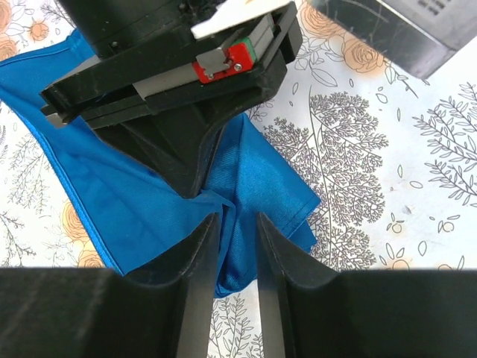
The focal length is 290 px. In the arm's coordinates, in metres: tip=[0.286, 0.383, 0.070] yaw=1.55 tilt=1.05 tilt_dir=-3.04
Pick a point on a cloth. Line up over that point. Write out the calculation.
Cloth: pixel (133, 215)
Spot straight below the gripper: (247, 222)
Offset right in the picture ≈ -0.090 m
Offset up in the picture ≈ 0.005 m
Picture right, in the arm's axes = (cos(yaw), sin(yaw)) = (cos(1.55), sin(1.55)) = (0.021, 1.000)
Picture up, in the arm's axes = (-sin(yaw), cos(yaw)) = (-1.000, 0.021)
Move = offset right × picture right + offset up × picture up = -0.090 × (0.021, 1.000) + 0.005 × (-1.000, 0.021) = (-0.007, -0.090) m
New position = tip + move = (0.286, 0.383) + (-0.007, -0.090) = (0.279, 0.293) m
Length of the move = √((-0.007)² + (-0.090)²) = 0.090 m
Lined up before moving (within 0.02 m)? 0.090 ≥ 0.02, so no
